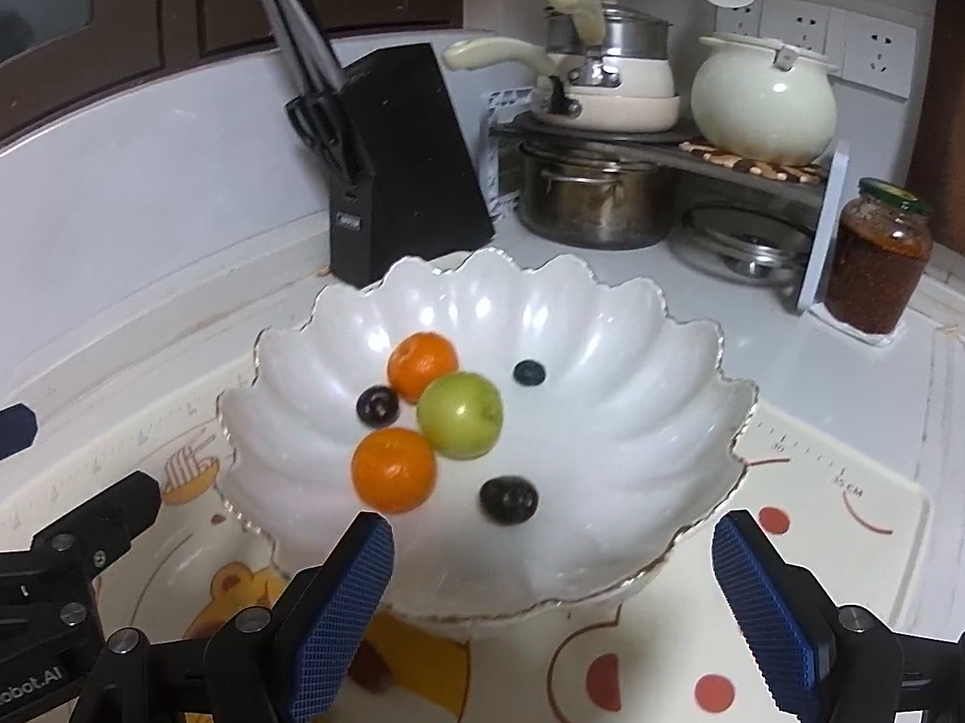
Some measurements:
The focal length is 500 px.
[request] Looking through the camera, how would the white scalloped bowl near (632, 425) have to move, left/right, up/down and forward/back, to end up at the brown jar near (884, 239)?
A) left 10.2 inches / down 6.3 inches / forward 2.7 inches
B) right 10.2 inches / up 6.3 inches / forward 2.7 inches
C) right 10.2 inches / down 6.3 inches / forward 2.7 inches
D) left 10.2 inches / up 6.3 inches / forward 2.7 inches
[reply] B)
[request] Is the white scalloped bowl near (632, 425) positioned on the right or on the left of the green fruit near (461, 411), as seen in the image?
A) right
B) left
[reply] A)
[request] Against the brown jar, is the green fruit near (461, 411) down or up in the picture?
A) up
B) down
[reply] B)
[request] Is the green fruit near (461, 411) under 2.3 inches across?
A) No
B) Yes
[reply] B)
